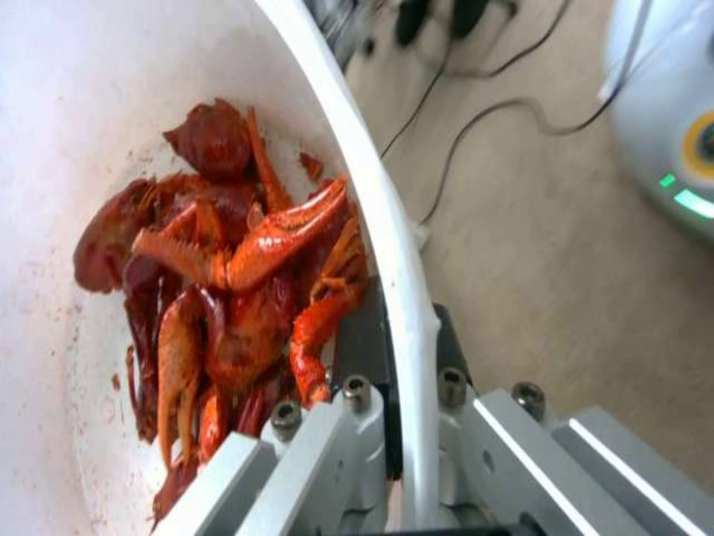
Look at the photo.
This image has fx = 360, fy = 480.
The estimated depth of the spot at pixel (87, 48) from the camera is 17.8cm.
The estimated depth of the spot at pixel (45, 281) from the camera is 19.8cm.
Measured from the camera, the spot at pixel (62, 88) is 18.2cm away.
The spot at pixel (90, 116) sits 19.0cm from the camera.
